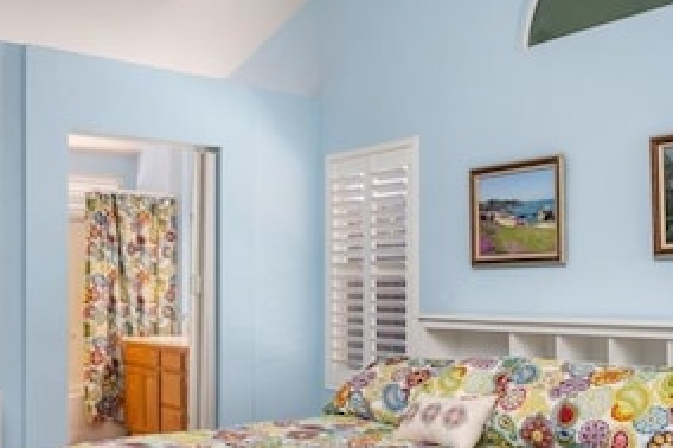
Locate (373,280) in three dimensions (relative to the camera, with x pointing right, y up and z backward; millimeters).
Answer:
(216, -325, -4457)

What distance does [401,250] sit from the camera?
14.1ft

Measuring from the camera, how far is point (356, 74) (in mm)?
4694

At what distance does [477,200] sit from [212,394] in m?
1.88

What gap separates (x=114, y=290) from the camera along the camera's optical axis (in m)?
6.74

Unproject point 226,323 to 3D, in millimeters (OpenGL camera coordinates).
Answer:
(-610, -573, -4568)

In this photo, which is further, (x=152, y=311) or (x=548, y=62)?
(x=152, y=311)

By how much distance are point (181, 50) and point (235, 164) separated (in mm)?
1275

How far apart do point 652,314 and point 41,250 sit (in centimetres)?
286

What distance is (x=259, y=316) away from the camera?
468 centimetres

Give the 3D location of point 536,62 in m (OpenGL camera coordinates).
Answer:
(0.91, 0.72, -3.61)

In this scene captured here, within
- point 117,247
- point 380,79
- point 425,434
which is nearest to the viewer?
point 425,434

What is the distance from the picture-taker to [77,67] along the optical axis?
165 inches

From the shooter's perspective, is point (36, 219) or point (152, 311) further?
point (152, 311)

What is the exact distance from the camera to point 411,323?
162 inches

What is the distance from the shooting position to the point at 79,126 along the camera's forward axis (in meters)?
4.16

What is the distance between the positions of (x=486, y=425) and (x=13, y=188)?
2605 millimetres

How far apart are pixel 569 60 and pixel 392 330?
1.70 metres

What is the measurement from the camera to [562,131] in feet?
11.4

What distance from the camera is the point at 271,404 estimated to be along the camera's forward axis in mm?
4669

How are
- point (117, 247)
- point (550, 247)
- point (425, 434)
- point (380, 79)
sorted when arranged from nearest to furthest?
point (425, 434) < point (550, 247) < point (380, 79) < point (117, 247)

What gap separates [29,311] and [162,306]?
2976mm

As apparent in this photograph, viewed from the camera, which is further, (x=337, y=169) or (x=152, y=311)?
(x=152, y=311)
